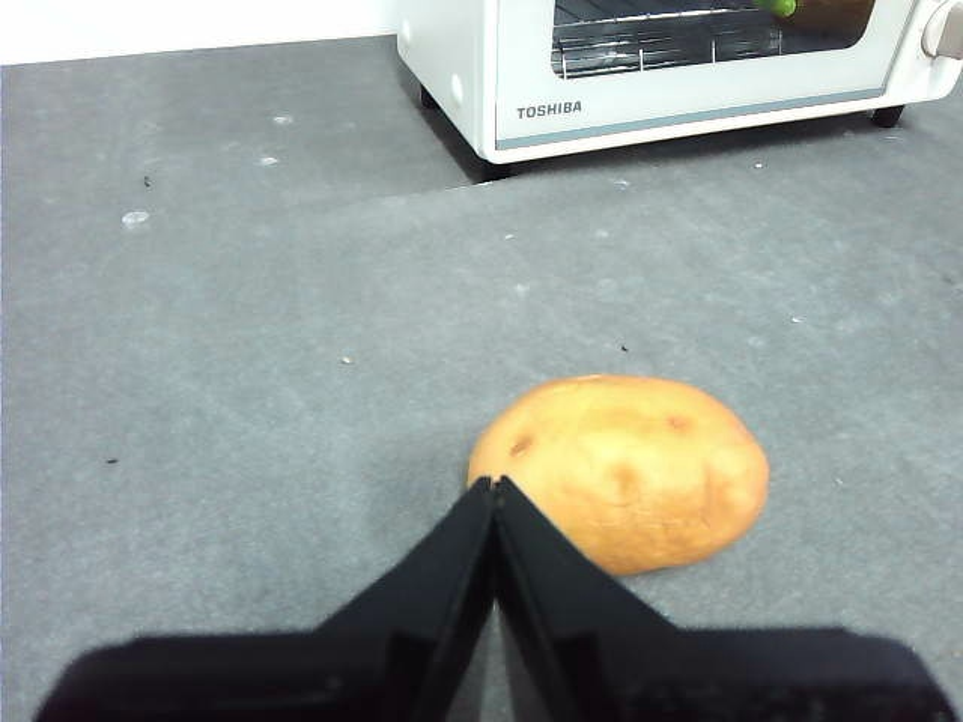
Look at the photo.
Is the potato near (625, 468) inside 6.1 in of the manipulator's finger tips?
yep

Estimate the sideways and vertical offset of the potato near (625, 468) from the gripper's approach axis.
right 1.4 in, then down 1.0 in

